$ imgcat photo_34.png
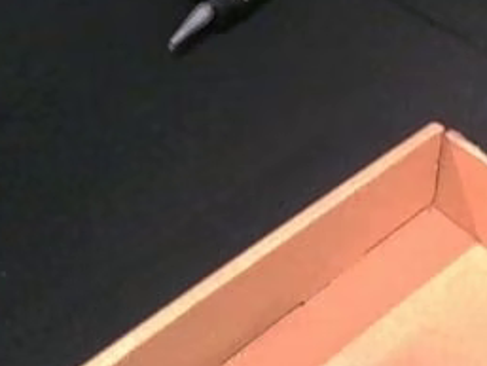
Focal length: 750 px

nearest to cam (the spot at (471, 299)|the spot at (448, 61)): the spot at (471, 299)
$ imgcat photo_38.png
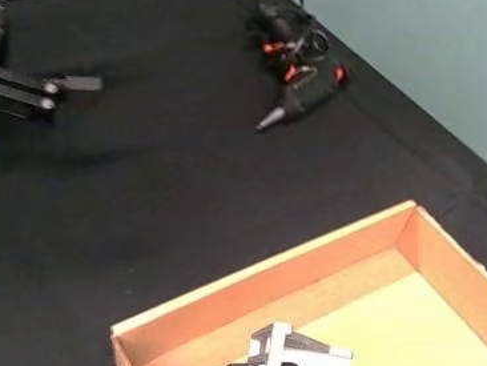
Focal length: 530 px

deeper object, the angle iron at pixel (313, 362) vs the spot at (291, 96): the spot at (291, 96)
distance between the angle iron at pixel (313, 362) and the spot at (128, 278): 181 millimetres
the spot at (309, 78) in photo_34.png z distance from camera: 333 millimetres
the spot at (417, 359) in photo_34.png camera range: 239 millimetres
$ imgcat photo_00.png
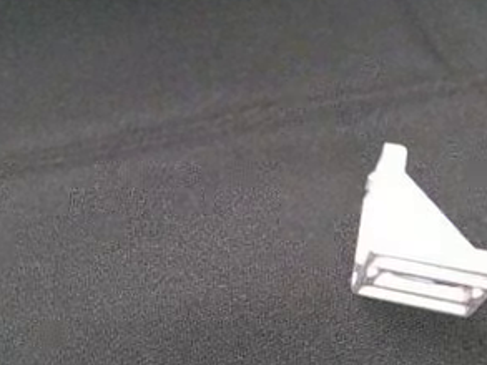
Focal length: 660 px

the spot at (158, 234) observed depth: 232 millimetres
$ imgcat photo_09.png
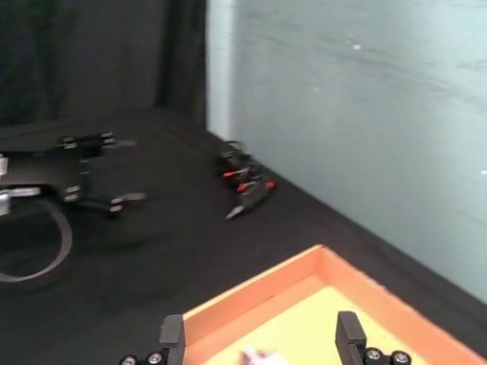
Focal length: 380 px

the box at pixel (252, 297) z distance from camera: 377 millimetres
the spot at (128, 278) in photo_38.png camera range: 311 millimetres
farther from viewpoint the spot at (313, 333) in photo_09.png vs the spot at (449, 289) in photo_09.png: the spot at (449, 289) in photo_09.png
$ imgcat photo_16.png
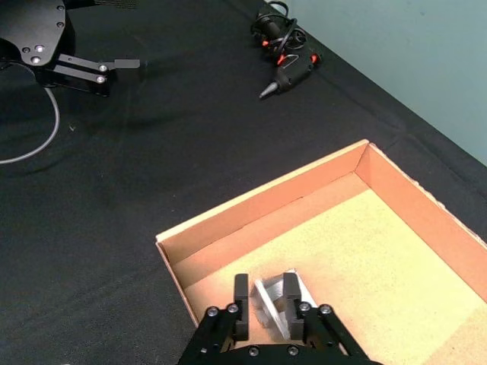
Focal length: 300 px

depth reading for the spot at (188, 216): 259 millimetres
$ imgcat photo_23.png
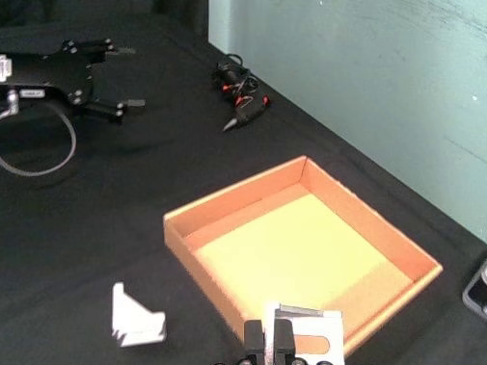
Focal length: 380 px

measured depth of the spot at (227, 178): 488 millimetres
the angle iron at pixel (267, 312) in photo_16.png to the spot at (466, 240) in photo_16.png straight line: 160 millimetres
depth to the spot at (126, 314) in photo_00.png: 215 millimetres
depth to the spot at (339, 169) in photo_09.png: 902 millimetres
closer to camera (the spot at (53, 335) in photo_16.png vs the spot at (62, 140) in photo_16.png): the spot at (53, 335) in photo_16.png
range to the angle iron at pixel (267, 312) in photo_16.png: 196 millimetres
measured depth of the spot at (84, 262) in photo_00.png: 224 millimetres
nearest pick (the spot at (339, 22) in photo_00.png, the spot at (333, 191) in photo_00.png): the spot at (333, 191) in photo_00.png
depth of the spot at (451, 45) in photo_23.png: 683 millimetres
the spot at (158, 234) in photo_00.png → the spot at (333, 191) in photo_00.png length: 66 millimetres
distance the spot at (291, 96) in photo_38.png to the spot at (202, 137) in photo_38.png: 81 millimetres
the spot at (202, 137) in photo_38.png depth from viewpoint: 411 millimetres
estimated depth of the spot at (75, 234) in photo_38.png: 327 millimetres
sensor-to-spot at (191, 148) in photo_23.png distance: 524 millimetres
